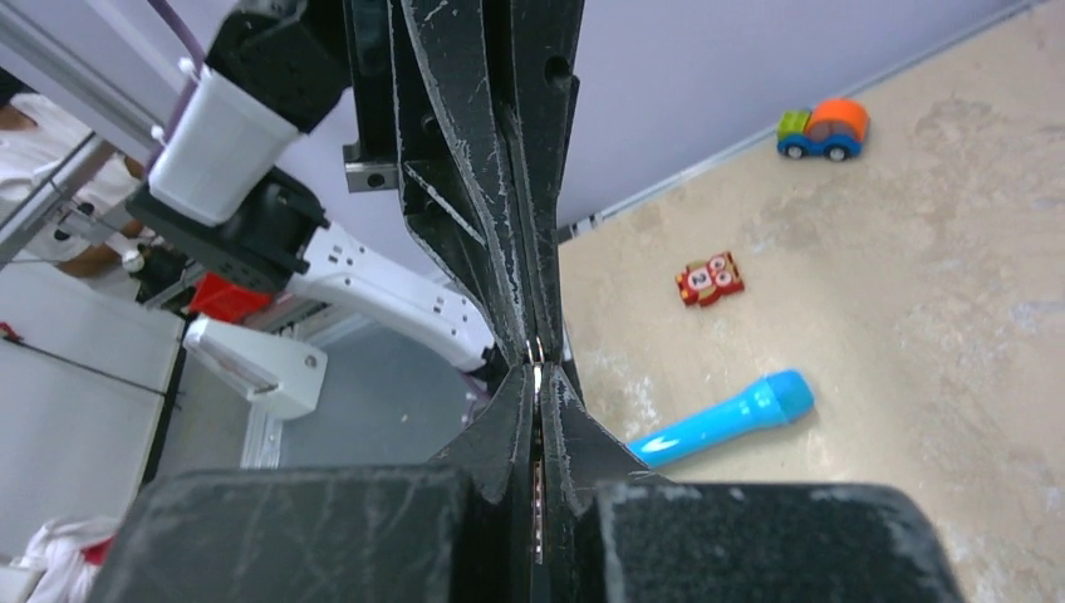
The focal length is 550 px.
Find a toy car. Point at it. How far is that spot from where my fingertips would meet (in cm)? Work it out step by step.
Where the fingertips would meet: at (535, 405), depth ≈ 14.8 cm
Toy car: at (823, 132), depth ≈ 63.8 cm
Ahead = object depth − fingertip depth = 63.8 − 14.8 = 49.0 cm
Right of the fingertips ≈ 33.3 cm
Down from the fingertips ≈ -23.4 cm
Total distance = √(ahead² + right² + down²) = √(49.0² + 33.3² + (-23.4)²) = 63.7 cm
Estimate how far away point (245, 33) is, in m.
0.244
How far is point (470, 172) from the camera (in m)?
0.141
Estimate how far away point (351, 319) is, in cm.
92.7
